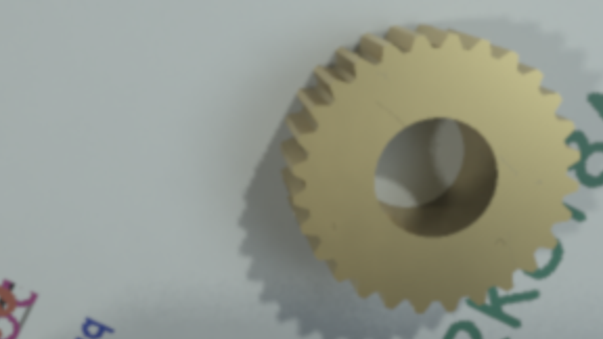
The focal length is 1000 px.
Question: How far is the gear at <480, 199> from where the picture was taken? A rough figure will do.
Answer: 12cm

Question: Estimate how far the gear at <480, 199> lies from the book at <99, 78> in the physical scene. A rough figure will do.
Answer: 5cm

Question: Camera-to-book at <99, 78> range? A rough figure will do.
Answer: 12cm

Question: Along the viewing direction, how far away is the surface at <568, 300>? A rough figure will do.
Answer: 14cm

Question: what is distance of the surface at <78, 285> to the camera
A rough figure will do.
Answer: 13cm

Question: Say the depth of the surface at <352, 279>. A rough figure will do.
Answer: 12cm

